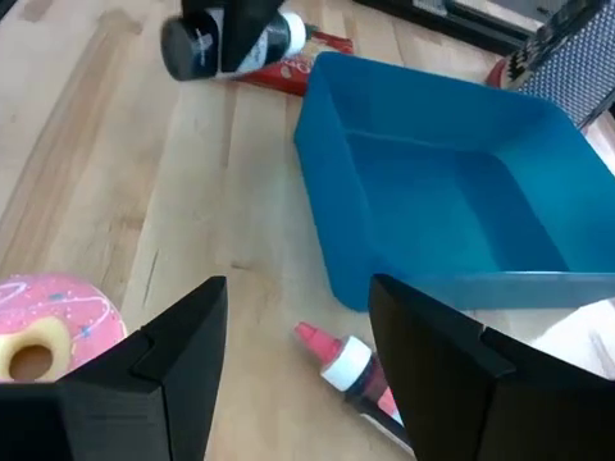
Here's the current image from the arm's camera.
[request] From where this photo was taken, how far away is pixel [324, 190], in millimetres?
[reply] It's about 276 mm away.
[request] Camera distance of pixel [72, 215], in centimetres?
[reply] Somewhere near 22.8 cm.
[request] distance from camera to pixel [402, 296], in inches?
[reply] 3.7 in or so.
